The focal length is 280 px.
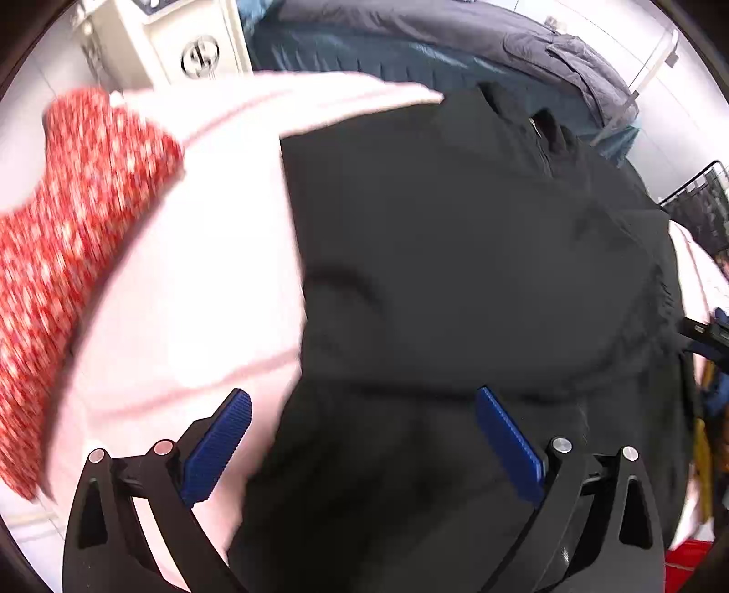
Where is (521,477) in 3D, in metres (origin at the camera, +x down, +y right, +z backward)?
(0.053, 0.049, -0.064)

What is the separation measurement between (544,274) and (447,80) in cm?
76.0

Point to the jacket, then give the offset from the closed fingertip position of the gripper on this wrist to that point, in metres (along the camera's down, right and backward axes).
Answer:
(455, 273), offset (-0.055, 0.059, -0.038)

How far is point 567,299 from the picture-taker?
16.5 centimetres

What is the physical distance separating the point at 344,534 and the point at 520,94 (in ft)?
2.88

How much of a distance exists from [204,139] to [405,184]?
23.4 centimetres

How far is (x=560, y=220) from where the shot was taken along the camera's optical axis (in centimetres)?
18.4

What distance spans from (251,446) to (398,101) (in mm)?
346

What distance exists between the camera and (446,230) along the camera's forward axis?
0.17 metres

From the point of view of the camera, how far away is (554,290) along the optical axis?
0.545ft

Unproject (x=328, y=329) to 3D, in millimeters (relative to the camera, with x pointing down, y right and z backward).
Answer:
(13, -19, -161)

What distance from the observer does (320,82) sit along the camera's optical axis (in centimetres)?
26.0

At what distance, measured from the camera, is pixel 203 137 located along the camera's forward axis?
0.24 m

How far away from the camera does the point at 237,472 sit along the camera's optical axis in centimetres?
14.2

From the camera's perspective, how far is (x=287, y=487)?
13.8 cm

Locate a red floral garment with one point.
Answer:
(68, 227)

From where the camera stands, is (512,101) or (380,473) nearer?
(380,473)

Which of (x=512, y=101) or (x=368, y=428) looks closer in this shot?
(x=368, y=428)
